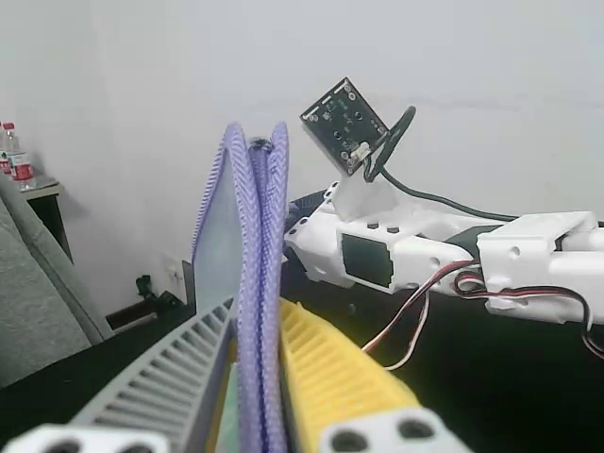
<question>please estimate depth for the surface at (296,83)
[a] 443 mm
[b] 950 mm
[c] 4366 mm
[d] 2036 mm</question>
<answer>b</answer>
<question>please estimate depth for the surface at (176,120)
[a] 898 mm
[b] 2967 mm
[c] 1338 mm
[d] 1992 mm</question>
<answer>c</answer>
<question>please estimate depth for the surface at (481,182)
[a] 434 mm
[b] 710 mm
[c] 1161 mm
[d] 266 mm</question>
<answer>b</answer>
